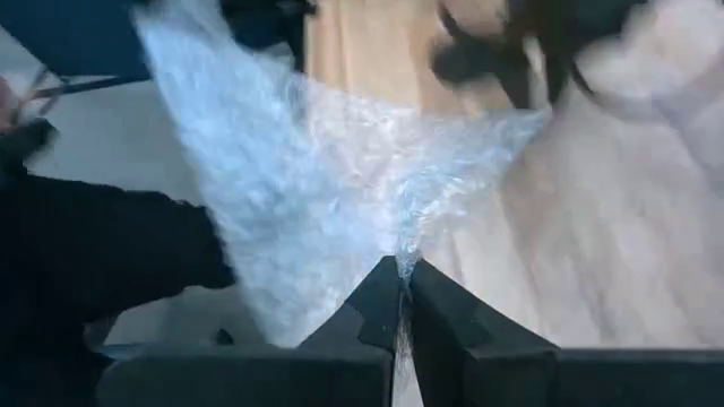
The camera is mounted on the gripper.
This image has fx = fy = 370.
The camera sees the spot at pixel (422,31) at a depth of 0.482 metres.
From the viewpoint of this photo, the spot at pixel (476,250) is 0.323 metres away.
The segment joining the spot at pixel (422,31) and the spot at pixel (552,279) has a length of 0.353 metres.
